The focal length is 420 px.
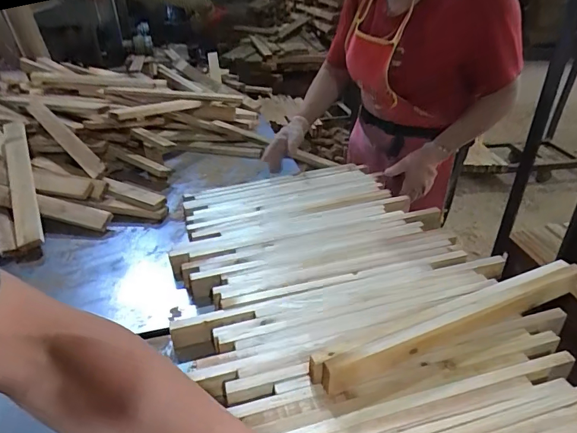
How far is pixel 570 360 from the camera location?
618mm

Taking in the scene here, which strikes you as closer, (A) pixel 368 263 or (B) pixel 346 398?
(B) pixel 346 398

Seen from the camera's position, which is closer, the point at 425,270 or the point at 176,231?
the point at 425,270

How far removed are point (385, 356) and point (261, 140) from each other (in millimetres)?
953

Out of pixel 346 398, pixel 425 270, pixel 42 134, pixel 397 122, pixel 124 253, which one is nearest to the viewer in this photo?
pixel 346 398

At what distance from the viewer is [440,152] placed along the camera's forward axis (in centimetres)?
104.6

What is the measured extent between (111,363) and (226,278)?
48.7 cm

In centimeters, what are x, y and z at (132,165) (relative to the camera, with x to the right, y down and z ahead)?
(-47.0, -15.3, 125.7)

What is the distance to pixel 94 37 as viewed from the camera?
2.27 metres

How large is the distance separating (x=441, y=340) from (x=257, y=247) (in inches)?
15.71

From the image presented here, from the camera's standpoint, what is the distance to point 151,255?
3.089 ft

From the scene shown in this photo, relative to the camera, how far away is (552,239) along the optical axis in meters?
1.14

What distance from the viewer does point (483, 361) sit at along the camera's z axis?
614mm

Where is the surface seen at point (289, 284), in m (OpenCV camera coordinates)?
(0.003, 0.124, 0.766)

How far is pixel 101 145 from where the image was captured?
1.28 meters

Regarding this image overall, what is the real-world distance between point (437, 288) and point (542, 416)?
0.821ft

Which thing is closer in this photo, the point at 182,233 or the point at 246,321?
the point at 246,321

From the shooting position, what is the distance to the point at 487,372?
599 millimetres

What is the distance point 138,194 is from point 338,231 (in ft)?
1.75

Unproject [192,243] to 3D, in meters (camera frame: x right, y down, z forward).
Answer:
(-0.208, 0.058, 0.906)

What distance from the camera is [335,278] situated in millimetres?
765

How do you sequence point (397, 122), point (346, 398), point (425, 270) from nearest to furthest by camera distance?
point (346, 398) → point (425, 270) → point (397, 122)

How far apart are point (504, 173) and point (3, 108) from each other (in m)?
2.50
